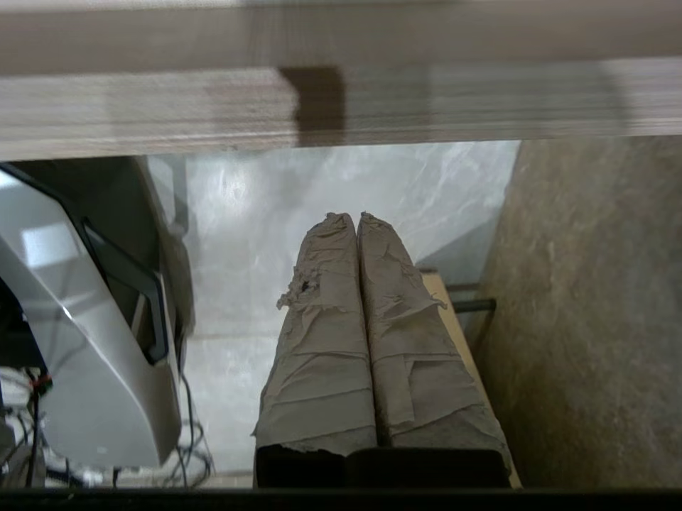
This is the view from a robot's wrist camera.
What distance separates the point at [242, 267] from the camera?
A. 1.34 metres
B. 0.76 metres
B
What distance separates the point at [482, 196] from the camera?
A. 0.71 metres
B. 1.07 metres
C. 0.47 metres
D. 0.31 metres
A
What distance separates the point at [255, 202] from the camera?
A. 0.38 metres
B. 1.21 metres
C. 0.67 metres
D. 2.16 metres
C
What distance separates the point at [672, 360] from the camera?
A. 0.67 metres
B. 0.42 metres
B
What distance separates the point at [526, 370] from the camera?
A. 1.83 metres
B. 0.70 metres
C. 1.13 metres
B
